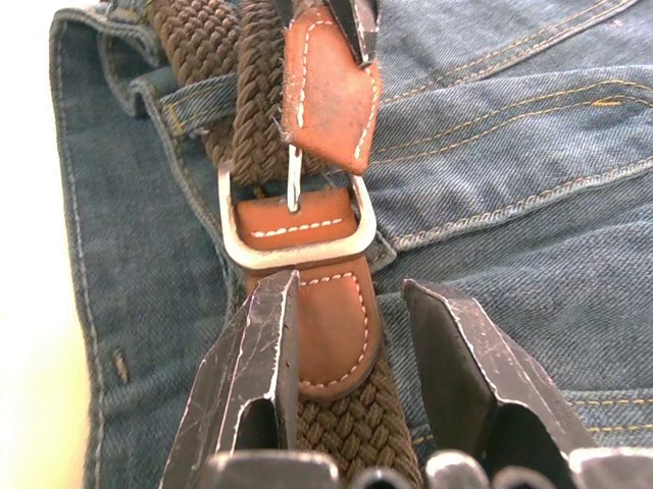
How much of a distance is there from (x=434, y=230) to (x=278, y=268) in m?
0.05

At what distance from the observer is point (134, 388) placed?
101mm

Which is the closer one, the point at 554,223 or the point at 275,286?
the point at 275,286

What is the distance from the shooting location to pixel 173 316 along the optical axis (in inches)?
4.44

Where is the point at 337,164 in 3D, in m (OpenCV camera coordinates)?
(0.002, -0.019, 0.097)

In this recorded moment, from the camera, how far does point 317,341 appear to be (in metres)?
0.10

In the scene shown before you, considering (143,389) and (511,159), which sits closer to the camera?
(143,389)

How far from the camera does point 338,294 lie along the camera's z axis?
0.10m

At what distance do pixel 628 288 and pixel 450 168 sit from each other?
2.42 inches

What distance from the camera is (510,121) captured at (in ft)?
0.46

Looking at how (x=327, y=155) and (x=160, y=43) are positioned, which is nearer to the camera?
(x=327, y=155)

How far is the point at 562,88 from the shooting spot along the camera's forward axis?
146mm

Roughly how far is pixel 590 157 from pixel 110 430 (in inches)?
6.40

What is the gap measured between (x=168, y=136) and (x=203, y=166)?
1.4cm

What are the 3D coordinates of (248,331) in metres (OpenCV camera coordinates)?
(-0.014, 0.015, 0.070)

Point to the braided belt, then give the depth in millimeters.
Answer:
(256, 93), 113 millimeters

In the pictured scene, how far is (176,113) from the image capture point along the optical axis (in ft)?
0.41

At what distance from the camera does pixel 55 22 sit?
0.15 m
